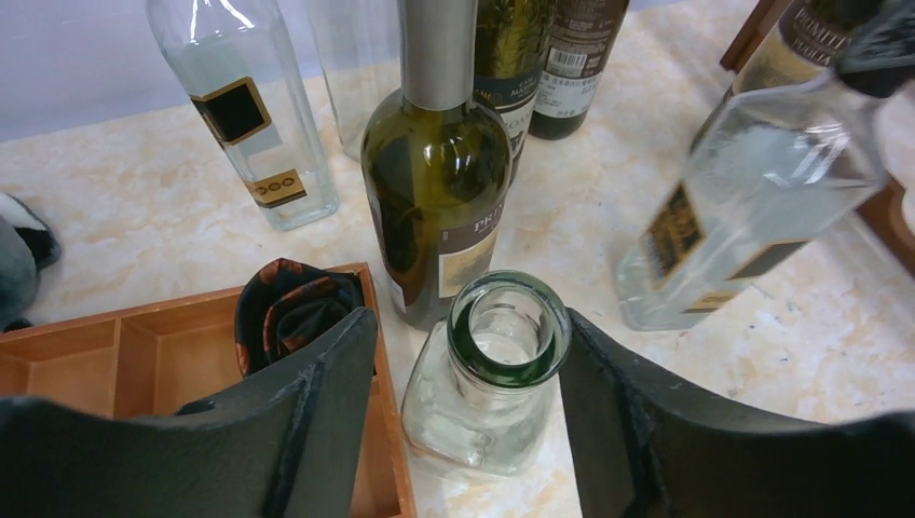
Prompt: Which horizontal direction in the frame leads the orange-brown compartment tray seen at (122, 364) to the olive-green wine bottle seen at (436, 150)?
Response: right

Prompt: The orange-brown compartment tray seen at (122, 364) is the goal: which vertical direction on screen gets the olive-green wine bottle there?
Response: down

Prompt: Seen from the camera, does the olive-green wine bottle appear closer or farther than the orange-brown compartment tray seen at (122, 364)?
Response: closer

